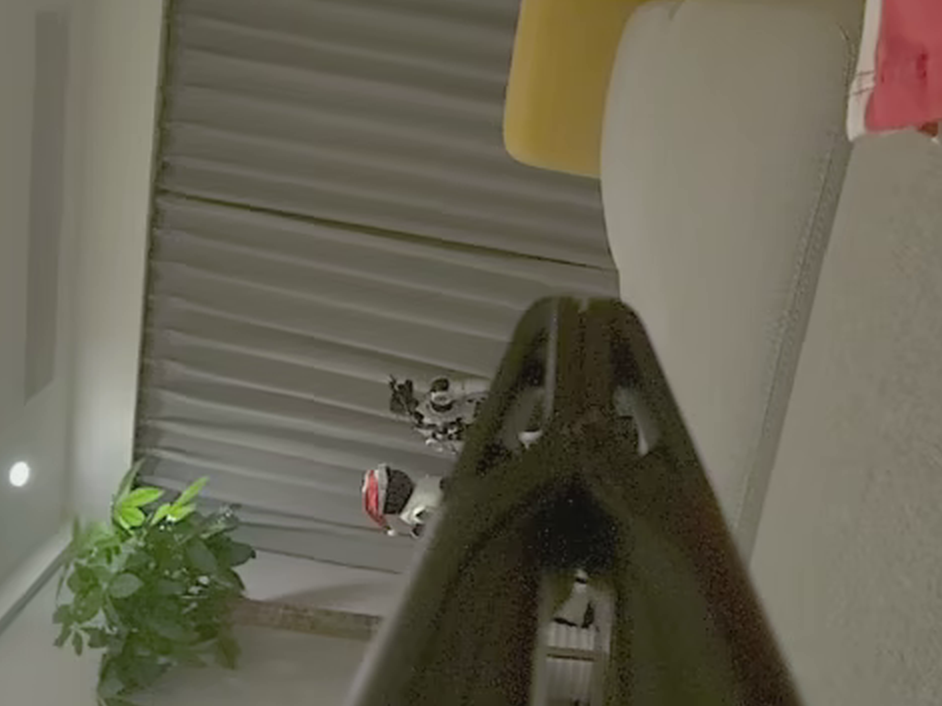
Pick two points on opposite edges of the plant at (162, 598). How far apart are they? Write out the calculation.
True size: about 60.6 cm
Opposite edges: (60, 581), (233, 610)
Apparent size = sqrt((233 - 60)^2 + (610 - 581)^2) = 175 px
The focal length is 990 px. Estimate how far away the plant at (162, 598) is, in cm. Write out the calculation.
Depth = focal length * true size / apparent size = 990 * 60.6 / 175 = 342.8 cm
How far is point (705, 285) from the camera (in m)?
0.853
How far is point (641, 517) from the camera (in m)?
0.077
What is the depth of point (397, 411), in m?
3.876
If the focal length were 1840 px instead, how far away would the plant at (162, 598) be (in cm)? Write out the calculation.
Depth = focal length * true size / apparent size = 1840 * 60.6 / 175 = 637.2 cm
